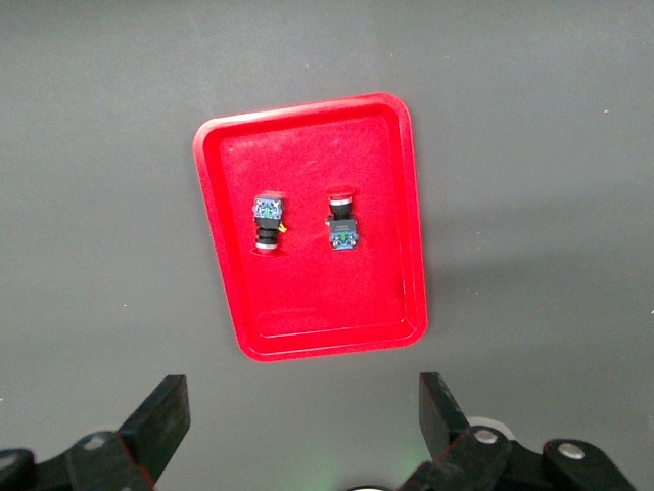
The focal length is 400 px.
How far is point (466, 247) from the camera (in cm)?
53.7
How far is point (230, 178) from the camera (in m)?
0.517
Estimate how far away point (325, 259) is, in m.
0.545
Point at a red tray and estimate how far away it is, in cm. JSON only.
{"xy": [310, 299], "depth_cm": 56.3}
